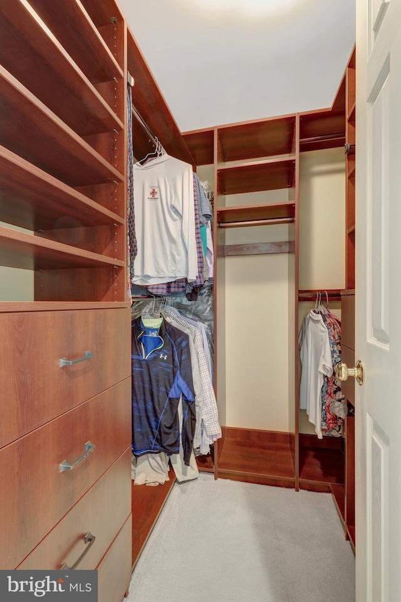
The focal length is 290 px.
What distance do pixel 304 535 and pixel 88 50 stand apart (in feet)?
7.91

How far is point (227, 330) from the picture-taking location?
8.35ft

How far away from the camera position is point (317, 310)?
2.14m

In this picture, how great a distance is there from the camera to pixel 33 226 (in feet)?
4.06

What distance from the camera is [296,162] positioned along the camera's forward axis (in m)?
1.88

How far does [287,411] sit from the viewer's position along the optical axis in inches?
95.0

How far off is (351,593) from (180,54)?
2708mm

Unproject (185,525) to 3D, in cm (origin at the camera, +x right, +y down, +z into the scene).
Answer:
(-9, 125, 160)

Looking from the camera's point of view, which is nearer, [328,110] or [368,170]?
[368,170]

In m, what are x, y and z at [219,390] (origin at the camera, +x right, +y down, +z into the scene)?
(0.14, 0.68, 2.17)

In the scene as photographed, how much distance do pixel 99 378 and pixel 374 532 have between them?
2.92 feet

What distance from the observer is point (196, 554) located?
4.65ft

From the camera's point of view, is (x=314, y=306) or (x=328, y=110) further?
(x=314, y=306)

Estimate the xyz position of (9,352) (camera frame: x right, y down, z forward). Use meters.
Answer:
(-0.43, 0.12, 0.64)

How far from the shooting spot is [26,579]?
0.69 meters

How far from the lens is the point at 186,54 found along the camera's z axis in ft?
5.11

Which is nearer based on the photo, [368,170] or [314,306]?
[368,170]

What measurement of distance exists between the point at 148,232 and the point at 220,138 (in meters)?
0.89

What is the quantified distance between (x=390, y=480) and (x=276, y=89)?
2.12 metres

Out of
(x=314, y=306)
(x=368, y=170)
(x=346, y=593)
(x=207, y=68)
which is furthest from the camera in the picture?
(x=314, y=306)

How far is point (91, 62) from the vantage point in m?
1.09

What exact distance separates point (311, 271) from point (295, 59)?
4.56 feet

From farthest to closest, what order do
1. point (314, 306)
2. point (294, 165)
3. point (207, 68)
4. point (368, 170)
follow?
point (314, 306), point (294, 165), point (207, 68), point (368, 170)
